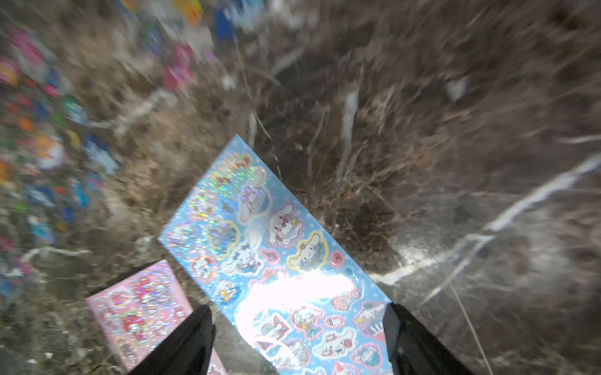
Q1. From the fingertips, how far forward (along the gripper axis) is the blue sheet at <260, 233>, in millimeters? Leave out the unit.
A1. 39

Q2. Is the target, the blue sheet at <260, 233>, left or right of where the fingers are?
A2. left

